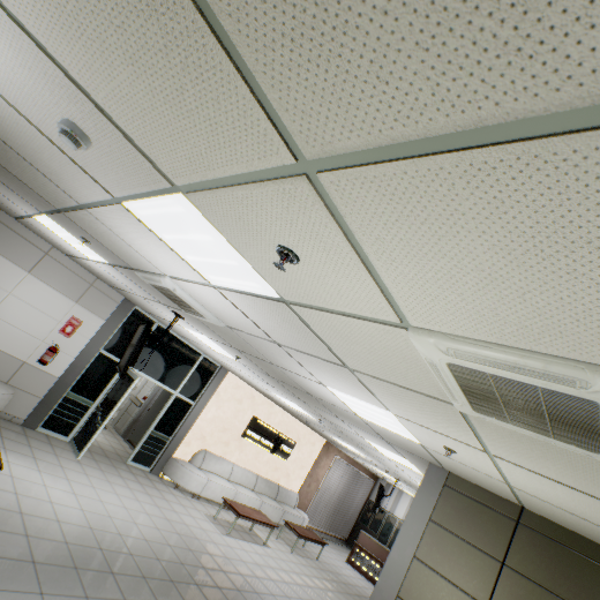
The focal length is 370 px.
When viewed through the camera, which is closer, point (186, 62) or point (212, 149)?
point (186, 62)

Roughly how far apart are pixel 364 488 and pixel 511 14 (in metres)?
18.3

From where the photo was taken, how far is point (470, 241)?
1152 mm

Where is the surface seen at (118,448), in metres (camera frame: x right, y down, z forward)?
(-4.94, 4.06, 9.96)

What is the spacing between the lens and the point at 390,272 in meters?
1.55

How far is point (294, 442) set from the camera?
13.0 meters

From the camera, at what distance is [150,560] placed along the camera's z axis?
5.38m

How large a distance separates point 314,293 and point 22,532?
194 inches

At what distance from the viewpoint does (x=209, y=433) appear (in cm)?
1059

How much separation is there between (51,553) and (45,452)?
3243mm

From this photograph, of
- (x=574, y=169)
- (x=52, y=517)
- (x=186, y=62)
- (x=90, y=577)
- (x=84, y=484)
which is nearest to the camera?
(x=574, y=169)

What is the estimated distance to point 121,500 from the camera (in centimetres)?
685

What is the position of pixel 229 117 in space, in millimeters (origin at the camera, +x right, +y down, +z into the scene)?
(-239, -616, 1297)

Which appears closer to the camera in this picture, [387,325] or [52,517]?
[387,325]

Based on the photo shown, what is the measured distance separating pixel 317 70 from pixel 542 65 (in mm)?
503

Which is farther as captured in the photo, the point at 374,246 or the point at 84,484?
the point at 84,484

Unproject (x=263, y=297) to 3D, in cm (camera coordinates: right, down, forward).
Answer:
(-28, -1, 286)

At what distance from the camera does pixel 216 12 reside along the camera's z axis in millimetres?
986

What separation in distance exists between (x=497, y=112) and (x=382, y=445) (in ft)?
21.5

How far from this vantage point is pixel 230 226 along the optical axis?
2056mm

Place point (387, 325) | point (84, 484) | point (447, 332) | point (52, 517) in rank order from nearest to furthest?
point (447, 332) < point (387, 325) < point (52, 517) < point (84, 484)

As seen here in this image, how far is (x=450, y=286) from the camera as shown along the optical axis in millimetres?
1401

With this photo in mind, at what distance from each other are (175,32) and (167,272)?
9.88ft
